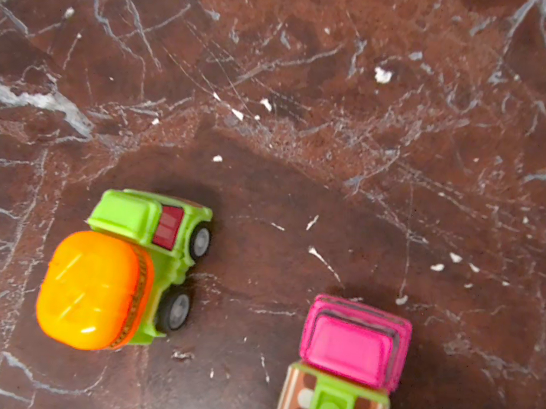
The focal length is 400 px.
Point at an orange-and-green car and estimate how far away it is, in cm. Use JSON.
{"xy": [113, 300], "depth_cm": 10.8}
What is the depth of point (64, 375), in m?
0.14
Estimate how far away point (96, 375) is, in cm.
14.2
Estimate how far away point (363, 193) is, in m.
0.14
